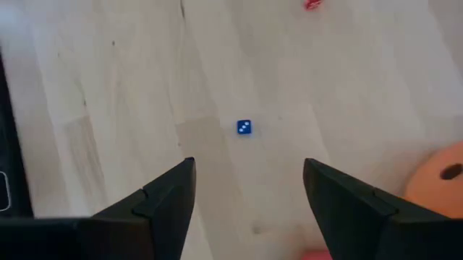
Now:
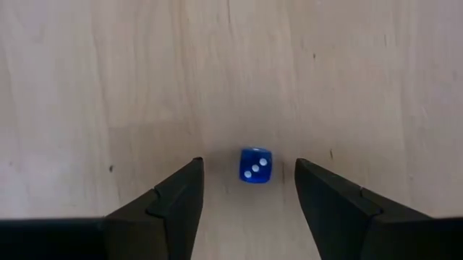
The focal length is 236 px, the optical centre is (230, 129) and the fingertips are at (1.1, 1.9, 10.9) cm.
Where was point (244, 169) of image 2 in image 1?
[239, 127]
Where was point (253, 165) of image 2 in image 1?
[242, 125]
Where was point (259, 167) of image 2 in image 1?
[245, 126]
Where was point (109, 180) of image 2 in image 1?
[179, 151]
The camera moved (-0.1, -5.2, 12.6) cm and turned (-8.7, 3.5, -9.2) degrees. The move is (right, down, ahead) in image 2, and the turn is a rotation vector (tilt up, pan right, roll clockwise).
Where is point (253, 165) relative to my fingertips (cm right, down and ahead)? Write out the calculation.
Match in image 1: (242, 125)
Lens distortion: small
With the camera's turn undone = (242, 125) rotated by (8.7, -3.5, 9.2) degrees = (231, 90)
Disparity in y = 90 - 165 = -75 px
Pixels from centre = 90 - 129 = -39 px
Depth = (focal length * move down - pixels from centre * move ahead) / disparity = (236 * (-5.2) - (-39) * 12.6) / (-75) = (-1227.2 - (-491.4)) / (-75) = -735.8 / (-75) = 9.8 cm
Right of the camera = (x - centre x) * depth / focal length = (253 - 230) * 9.8 / 236 = 1.0 cm
Down from the camera = (y - centre y) * depth / focal length = (165 - 129) * 9.8 / 236 = 1.5 cm
From the fingertips = (right, down, depth) - fingertips = (1.0, 1.5, 9.8) - (1.1, 1.9, 10.9) = (-0.1, -0.4, -1.1) cm
Would closing now pinch that exact spot? yes
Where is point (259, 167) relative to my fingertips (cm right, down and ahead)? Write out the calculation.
Match in image 1: (245, 126)
Lens distortion: small
With the camera's turn undone = (245, 126) rotated by (8.7, -3.5, 9.2) degrees = (234, 91)
Disparity in y = 91 - 167 = -76 px
Pixels from centre = 91 - 129 = -38 px
Depth = (focal length * move down - pixels from centre * move ahead) / disparity = (236 * (-5.2) - (-38) * 12.6) / (-76) = (-1227.2 - (-478.8)) / (-76) = -748.4 / (-76) = 9.8 cm
Right of the camera = (x - centre x) * depth / focal length = (259 - 230) * 9.8 / 236 = 1.2 cm
Down from the camera = (y - centre y) * depth / focal length = (167 - 129) * 9.8 / 236 = 1.6 cm
From the fingertips = (right, down, depth) - fingertips = (1.2, 1.6, 9.8) - (1.1, 1.9, 10.9) = (0.1, -0.3, -1.1) cm
Would closing now pinch that exact spot? yes
